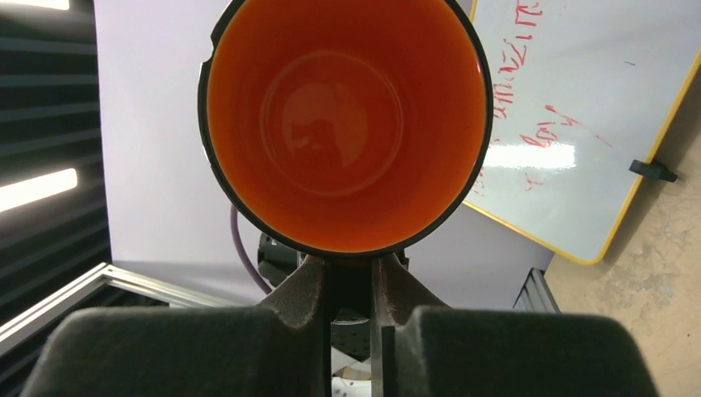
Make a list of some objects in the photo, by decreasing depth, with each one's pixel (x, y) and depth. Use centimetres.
- ceiling light: [16, 194], 163.8 cm
- whiteboard: [584, 90], 42.6 cm

